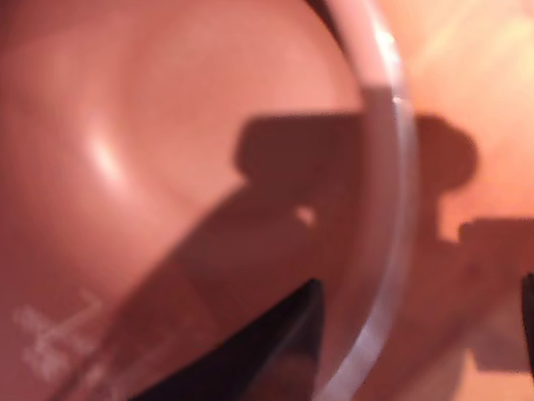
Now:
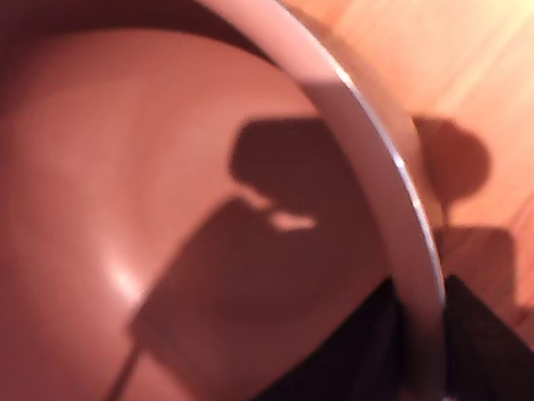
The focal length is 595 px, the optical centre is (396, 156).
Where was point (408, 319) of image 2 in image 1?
moved
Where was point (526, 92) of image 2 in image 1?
[486, 59]
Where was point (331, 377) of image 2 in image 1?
on the gripper
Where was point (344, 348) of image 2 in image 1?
on the gripper
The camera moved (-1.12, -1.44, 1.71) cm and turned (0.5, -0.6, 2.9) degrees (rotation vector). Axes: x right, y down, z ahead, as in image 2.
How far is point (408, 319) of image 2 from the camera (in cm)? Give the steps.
Same point in image 1: it moved, so can't triangulate
Estimated depth: about 11.7 cm
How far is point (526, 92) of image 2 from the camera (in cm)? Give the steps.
Same point in image 1: (486, 59)
Lens distortion: small
Without the rotation = (486, 59) rotated by (-0.5, 0.6, -2.9) degrees = (487, 60)
Disparity in x = 487 - 526 = -39 px
Pixels from centre = 487 - 396 = 91 px
Depth = (focal length * move right - pixels from centre * move ahead) / disparity = (595 * (-1.12) - 91 * 1.71) / (-39) = (-666.4 - 155.61) / (-39) = -822.01 / (-39) = 21.1 cm
